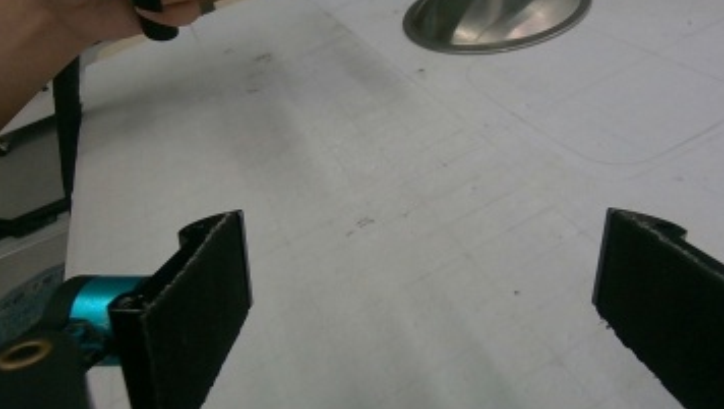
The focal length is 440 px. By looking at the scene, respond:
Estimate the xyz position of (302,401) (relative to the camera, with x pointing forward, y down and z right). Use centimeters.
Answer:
(16.9, 7.6, -2.3)

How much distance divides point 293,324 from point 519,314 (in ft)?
0.315

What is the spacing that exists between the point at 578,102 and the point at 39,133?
2.256 metres

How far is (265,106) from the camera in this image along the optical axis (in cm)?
33.9

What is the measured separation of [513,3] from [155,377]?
372mm

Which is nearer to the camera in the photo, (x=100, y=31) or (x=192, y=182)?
(x=192, y=182)

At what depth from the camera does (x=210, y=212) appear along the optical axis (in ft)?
0.871

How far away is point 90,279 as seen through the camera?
73mm

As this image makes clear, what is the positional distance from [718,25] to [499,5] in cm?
14.8

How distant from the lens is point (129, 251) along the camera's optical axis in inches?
10.20

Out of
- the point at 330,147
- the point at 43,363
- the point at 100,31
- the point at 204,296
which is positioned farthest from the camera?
the point at 100,31

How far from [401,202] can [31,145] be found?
2150 mm

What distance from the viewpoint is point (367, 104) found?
30.8 cm

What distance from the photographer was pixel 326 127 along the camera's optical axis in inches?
11.79

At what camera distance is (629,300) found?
0.271ft

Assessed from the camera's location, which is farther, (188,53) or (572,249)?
(188,53)

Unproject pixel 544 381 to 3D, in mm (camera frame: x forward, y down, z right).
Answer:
(152, 63, 64)

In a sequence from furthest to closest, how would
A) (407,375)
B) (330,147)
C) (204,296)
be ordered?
(330,147), (407,375), (204,296)

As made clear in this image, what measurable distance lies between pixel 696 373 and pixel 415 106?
0.791 ft

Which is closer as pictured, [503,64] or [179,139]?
[503,64]

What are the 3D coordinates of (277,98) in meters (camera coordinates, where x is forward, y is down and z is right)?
(0.344, -0.081, -0.064)

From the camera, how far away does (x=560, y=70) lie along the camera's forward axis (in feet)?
0.921

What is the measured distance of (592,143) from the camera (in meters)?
0.228
